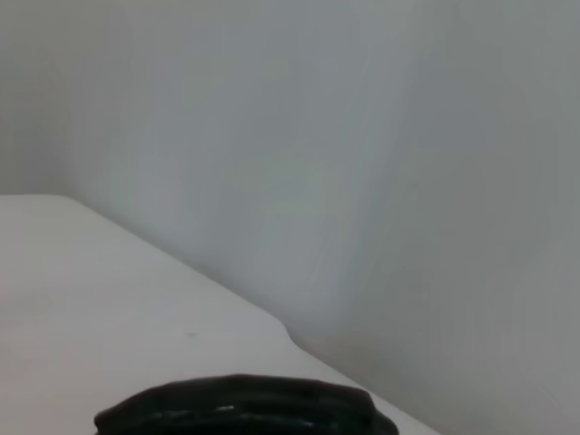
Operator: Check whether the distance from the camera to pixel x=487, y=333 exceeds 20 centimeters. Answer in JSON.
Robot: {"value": true}
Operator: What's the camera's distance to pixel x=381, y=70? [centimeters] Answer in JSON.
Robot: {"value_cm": 59.9}
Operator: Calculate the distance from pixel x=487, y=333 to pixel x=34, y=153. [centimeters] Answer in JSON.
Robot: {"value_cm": 73.2}
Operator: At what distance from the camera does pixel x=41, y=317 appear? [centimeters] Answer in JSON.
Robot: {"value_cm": 59.3}
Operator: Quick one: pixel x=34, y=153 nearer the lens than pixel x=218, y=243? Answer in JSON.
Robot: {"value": false}
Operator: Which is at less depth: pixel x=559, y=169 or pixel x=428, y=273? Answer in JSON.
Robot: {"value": "pixel x=559, y=169"}
